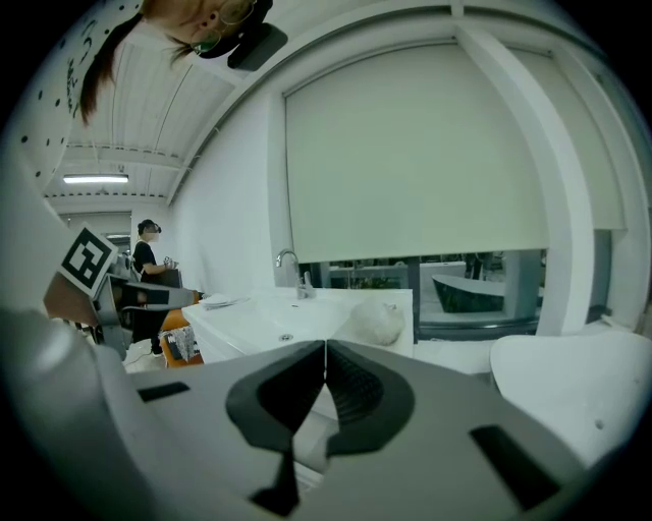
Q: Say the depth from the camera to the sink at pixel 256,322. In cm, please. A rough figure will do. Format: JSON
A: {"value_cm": 73}
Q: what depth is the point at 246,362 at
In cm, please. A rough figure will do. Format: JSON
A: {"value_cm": 7}
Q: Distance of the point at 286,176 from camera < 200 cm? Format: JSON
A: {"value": true}
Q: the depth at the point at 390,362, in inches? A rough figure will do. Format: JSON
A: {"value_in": 3}
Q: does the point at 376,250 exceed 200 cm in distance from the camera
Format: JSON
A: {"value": false}
